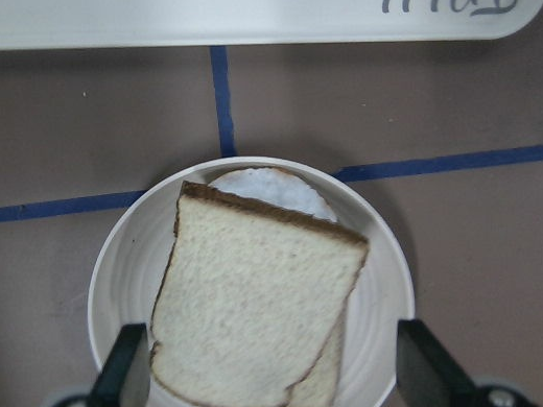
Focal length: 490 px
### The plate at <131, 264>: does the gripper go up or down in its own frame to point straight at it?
down

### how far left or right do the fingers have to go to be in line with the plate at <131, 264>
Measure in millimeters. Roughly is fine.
left 79mm

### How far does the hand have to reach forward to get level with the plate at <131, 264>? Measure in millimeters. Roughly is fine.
approximately 151mm

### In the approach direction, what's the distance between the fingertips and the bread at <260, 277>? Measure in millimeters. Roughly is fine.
approximately 112mm

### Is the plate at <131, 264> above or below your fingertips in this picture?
above

